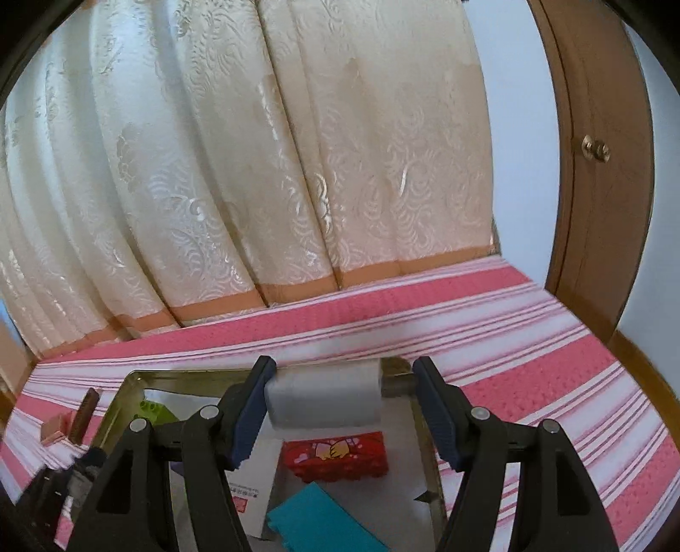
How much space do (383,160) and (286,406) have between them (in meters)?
0.27

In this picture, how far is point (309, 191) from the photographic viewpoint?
0.942 ft

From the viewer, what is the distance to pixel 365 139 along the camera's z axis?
0.25 m

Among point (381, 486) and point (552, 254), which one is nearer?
point (381, 486)

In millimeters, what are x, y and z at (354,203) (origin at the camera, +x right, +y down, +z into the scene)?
(13, -103, 290)

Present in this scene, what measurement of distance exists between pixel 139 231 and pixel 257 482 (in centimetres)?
33.5

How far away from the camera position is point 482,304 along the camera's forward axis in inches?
11.40

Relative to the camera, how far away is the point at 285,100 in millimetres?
219

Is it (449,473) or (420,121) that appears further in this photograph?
(420,121)

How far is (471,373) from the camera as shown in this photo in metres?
0.21

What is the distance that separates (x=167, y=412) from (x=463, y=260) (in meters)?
0.43

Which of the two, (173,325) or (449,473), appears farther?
(173,325)

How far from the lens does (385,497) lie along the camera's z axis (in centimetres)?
13.2

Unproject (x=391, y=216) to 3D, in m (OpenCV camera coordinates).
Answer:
(0.061, -0.095, 0.315)

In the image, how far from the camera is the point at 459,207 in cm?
31.9

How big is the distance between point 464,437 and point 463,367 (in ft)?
0.57

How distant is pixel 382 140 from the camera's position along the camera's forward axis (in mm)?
254
